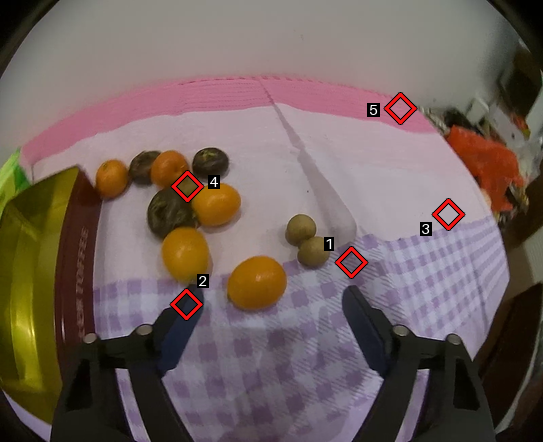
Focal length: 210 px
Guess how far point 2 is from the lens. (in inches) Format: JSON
{"estimate_in": 3.5}
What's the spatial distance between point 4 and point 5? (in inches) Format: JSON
{"estimate_in": 21.8}
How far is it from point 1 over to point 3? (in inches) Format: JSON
{"estimate_in": 9.2}
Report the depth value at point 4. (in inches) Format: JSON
{"estimate_in": 6.5}
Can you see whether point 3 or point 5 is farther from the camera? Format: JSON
{"estimate": "point 5"}
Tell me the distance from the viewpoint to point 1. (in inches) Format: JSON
{"estimate_in": 6.7}
